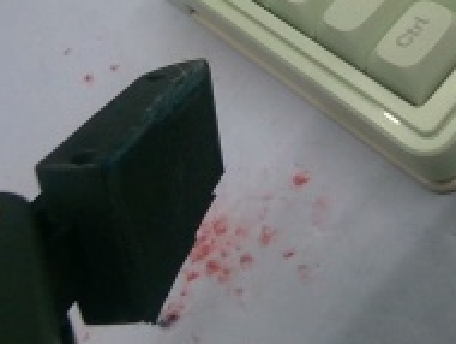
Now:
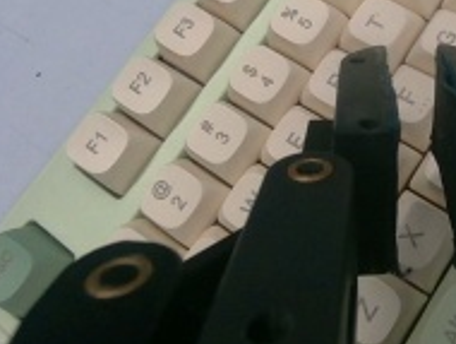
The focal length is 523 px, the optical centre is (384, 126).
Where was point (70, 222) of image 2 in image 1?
out of view
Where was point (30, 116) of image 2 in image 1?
out of view
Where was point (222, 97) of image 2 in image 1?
out of view
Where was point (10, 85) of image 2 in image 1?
out of view
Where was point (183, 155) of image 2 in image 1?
out of view
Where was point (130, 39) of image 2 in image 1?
out of view
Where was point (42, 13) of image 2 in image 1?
out of view
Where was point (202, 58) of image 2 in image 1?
out of view
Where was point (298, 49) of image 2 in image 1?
out of view
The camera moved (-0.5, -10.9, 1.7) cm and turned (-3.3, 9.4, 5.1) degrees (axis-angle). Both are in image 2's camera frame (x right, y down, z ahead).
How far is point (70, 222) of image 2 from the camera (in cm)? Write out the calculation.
Match in image 1: out of view, so can't triangulate
Depth ≈ 14.0 cm
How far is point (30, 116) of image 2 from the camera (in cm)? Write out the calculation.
Match in image 1: out of view, so can't triangulate
Depth ≈ 19.7 cm
